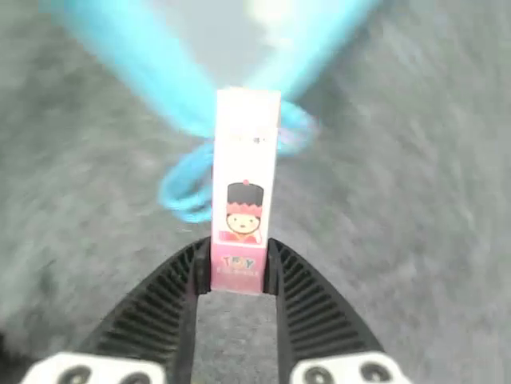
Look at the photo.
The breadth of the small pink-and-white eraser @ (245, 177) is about 1.9cm.
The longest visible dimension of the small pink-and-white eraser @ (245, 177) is 6.7cm.
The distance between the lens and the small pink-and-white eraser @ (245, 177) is 11.0cm.
